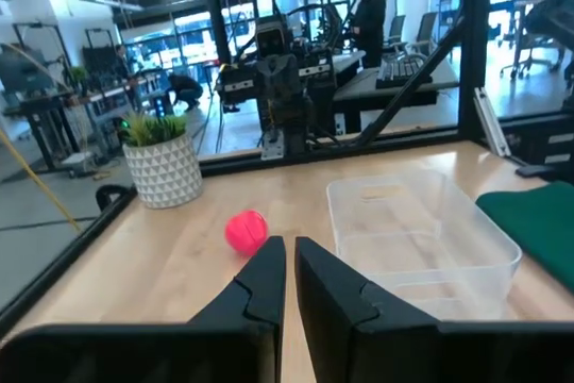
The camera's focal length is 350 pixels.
Distance between end-effector fingertips and the cloth at pixel [546, 216] in centimeters?
44.0 cm.
